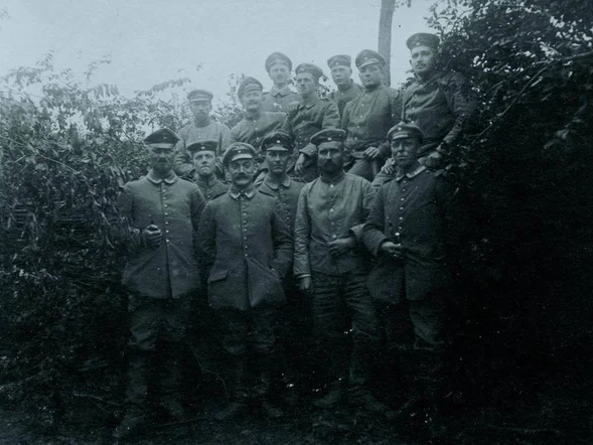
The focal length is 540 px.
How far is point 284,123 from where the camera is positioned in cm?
568

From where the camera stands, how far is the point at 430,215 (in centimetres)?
390

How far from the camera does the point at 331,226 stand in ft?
14.3

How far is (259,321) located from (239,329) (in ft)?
0.56

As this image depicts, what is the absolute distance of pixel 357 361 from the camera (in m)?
4.18

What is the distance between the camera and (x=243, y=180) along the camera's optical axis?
4.40 m

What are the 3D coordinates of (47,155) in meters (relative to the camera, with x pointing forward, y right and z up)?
(3.70, -1.70, 0.46)

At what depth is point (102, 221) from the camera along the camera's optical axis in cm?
388

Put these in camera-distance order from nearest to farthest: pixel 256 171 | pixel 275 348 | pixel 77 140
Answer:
pixel 77 140 < pixel 275 348 < pixel 256 171

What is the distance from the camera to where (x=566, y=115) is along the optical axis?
9.17 ft

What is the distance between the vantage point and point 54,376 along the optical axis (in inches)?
187

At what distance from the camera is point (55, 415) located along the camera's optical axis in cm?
444

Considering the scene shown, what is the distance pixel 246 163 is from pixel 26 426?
275 centimetres

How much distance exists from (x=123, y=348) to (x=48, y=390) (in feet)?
2.27

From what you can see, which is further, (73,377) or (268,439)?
(73,377)

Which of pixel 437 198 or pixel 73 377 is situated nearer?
pixel 437 198

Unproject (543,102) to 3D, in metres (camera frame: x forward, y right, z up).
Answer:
(2.90, 1.32, 0.64)

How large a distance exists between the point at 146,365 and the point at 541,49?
3.41 metres

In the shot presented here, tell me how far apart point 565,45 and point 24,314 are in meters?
4.62

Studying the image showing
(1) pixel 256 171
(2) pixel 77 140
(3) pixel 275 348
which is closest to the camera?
(2) pixel 77 140

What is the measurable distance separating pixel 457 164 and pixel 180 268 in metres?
2.20

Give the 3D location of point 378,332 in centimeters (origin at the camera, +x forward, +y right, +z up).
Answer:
(413, 62, -84)

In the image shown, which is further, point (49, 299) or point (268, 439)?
point (49, 299)
